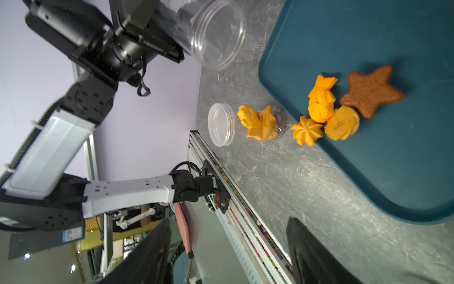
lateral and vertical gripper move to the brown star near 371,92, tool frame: 14.9 centimeters right and 5.3 centimeters up
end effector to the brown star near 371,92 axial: 10.8 centimeters
